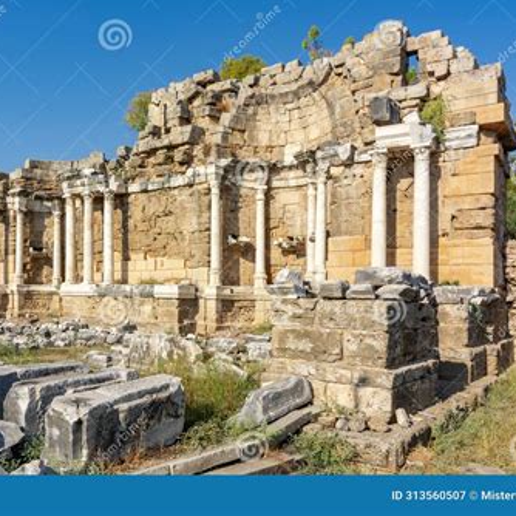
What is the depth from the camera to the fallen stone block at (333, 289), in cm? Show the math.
Edges: (318, 288), (348, 288)
Physical size across the line of sight ~ 35.3 cm
Size in the image = 348 - 318 = 30 px
Focal length ~ 560 px
Distance = focal length * physical size / size in the image = 560 * 35.3 / 30 = 658.9 cm
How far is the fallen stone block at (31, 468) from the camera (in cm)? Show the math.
Edges: (11, 472), (57, 472)
Physical size across the line of sight ~ 33.6 cm
Size in the image = 57 - 11 = 46 px
Distance = focal length * physical size / size in the image = 560 * 33.6 / 46 = 409.0 cm
